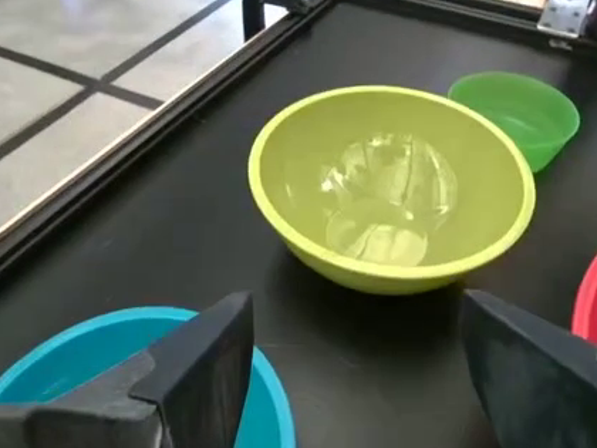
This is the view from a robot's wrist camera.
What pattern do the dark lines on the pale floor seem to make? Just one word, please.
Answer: Grid
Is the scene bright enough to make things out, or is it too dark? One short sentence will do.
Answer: The scene is bright enough to make things out clearly.
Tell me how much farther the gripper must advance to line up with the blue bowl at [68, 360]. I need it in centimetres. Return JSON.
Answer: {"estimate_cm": 11.3}
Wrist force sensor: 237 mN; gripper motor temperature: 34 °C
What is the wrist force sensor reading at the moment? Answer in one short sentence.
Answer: The wrist force sensor reads 237 mN.
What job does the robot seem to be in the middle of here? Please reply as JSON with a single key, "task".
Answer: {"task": "handling or sorting colourful bowls on a black surface"}
